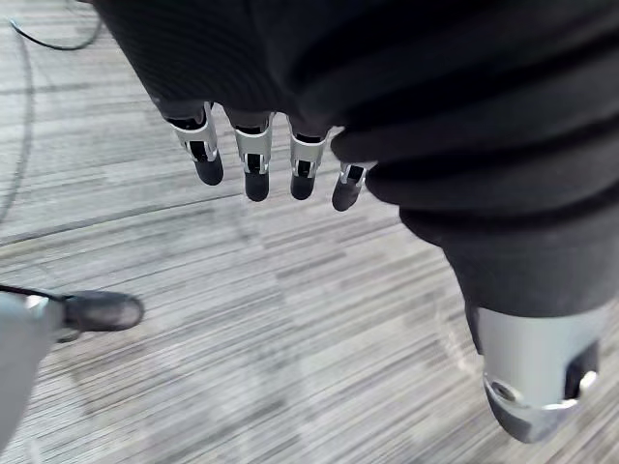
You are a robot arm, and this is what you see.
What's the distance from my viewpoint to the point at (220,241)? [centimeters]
60.1cm
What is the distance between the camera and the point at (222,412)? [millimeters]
530mm
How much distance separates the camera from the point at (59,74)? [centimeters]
58.3cm
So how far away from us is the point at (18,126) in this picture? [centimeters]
53.8cm
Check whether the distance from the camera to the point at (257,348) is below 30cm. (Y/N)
N
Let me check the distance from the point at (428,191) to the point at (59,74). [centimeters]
81.9cm
